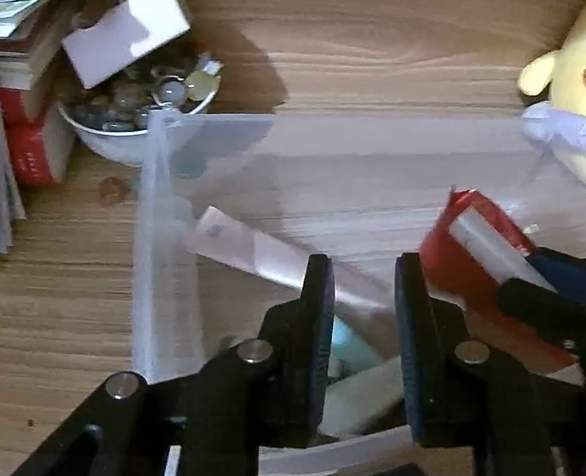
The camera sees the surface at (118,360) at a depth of 20.4 centimeters.
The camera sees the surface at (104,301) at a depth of 22.3 centimeters.
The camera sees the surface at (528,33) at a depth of 32.4 centimeters.
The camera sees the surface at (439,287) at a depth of 22.9 centimeters.
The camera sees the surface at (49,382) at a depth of 18.9 centimeters.
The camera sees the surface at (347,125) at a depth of 22.0 centimeters.
